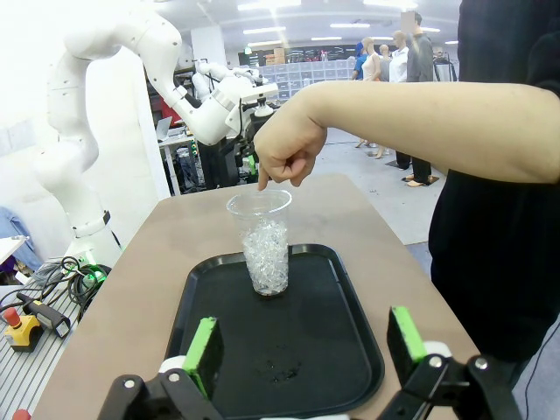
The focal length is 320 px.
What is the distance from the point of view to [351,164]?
4.183 meters

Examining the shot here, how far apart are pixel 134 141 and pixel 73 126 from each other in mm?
1120

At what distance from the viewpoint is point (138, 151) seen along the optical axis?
176.4 cm

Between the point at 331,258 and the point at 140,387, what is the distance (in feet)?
1.511

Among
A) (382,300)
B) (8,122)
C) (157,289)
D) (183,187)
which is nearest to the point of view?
(382,300)

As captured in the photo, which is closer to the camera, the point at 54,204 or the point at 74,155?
the point at 74,155

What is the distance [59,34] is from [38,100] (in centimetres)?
44.9

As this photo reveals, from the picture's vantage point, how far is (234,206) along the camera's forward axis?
0.433 metres

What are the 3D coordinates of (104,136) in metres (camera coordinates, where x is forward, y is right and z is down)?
(1.685, -1.016, -0.504)

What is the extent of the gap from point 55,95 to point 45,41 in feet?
4.693

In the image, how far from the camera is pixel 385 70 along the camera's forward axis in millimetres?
3837

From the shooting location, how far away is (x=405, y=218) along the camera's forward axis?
265.5 centimetres

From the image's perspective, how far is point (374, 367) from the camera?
31.7 cm

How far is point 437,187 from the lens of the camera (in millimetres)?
3145

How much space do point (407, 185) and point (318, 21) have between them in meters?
3.965

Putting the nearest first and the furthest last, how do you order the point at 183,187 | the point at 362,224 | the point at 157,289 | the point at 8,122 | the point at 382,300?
the point at 382,300
the point at 157,289
the point at 362,224
the point at 8,122
the point at 183,187

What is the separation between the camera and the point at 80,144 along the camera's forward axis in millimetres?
717

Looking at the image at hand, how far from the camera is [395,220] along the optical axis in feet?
8.674

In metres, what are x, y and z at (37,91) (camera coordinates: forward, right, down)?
(1.524, -1.524, -0.828)

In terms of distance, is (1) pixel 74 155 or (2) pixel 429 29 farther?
(2) pixel 429 29

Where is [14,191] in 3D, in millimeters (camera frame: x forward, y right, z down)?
(1777, -1902, -213)

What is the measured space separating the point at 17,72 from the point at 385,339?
2.400 m
